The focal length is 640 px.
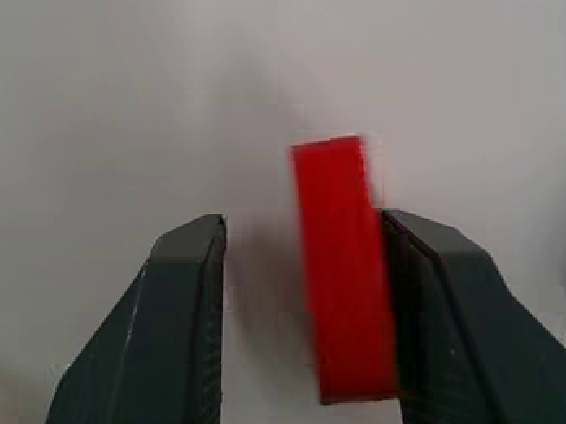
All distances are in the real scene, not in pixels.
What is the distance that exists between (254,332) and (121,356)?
39mm

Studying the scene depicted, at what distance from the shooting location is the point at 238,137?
118 mm

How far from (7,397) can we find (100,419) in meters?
0.05

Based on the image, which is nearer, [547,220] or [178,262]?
[178,262]

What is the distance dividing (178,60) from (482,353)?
0.269 ft

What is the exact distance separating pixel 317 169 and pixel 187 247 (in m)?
0.02

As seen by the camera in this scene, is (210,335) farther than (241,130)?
No

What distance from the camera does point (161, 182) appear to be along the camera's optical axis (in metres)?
0.12

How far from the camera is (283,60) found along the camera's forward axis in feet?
0.40

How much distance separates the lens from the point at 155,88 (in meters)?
0.12

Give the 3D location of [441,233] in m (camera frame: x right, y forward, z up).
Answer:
(0.020, 0.083, -0.003)

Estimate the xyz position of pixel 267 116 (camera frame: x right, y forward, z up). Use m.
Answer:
(-0.003, 0.119, 0.018)

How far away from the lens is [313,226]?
8.8 centimetres

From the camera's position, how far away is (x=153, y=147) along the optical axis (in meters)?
0.12

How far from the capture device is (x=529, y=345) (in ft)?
0.22

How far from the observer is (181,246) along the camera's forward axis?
0.263 feet

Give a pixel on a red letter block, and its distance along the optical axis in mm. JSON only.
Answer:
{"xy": [343, 265], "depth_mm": 85}
